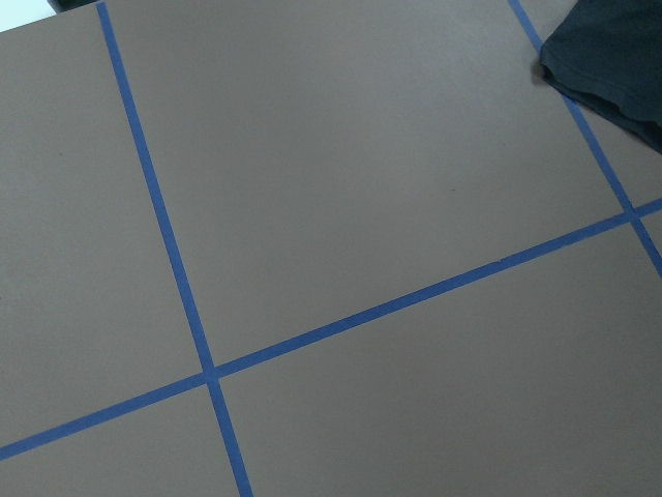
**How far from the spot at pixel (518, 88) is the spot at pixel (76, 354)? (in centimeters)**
approx. 47.4 centimetres

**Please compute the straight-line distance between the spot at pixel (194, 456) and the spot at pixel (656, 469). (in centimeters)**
approx. 37.3 centimetres

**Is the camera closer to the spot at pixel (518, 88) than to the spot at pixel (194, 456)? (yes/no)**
no

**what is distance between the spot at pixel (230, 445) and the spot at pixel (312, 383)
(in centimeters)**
approx. 8.3 centimetres

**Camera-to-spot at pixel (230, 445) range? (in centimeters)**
approx. 39.1 centimetres

